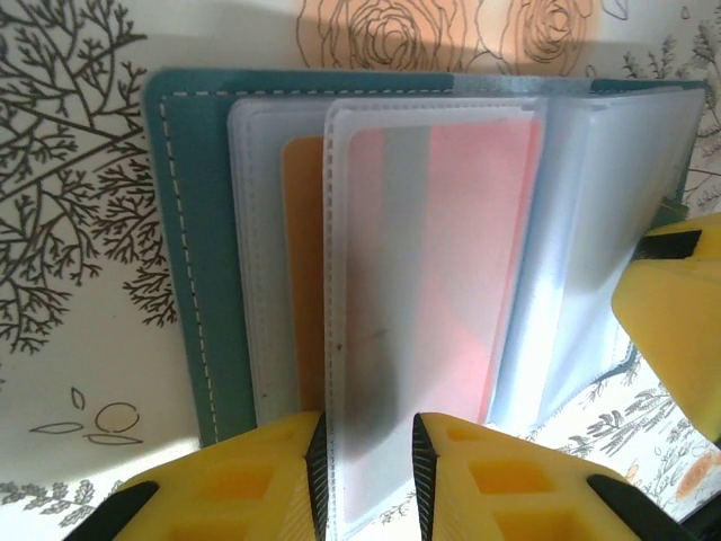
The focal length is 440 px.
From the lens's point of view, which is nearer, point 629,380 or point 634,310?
point 634,310

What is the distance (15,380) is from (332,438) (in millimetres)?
59

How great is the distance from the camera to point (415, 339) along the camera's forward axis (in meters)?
0.097

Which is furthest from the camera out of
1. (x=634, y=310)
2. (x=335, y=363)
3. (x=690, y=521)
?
(x=690, y=521)

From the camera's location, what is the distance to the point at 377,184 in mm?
77

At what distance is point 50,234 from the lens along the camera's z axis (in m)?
0.069

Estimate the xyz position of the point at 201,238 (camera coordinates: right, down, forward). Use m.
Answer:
(-0.028, -0.006, 0.074)

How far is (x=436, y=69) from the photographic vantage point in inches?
3.55

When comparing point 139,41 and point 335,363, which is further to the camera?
point 335,363

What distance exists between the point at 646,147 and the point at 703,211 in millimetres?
76

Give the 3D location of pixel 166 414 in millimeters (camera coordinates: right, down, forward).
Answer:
(-41, 30, 90)

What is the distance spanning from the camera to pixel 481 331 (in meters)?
0.111

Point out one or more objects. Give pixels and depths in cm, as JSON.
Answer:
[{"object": "red credit card", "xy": [462, 259], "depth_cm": 9.6}, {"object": "orange card", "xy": [303, 271], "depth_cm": 7.8}, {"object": "frosted sleeve", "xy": [372, 338], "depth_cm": 9.0}, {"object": "teal card holder", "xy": [192, 225], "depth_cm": 7.3}]

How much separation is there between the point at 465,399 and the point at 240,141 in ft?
0.290

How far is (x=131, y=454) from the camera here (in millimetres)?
89

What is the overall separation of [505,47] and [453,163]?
0.034 metres

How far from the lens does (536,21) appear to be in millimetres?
98

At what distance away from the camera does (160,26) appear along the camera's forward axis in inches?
2.58
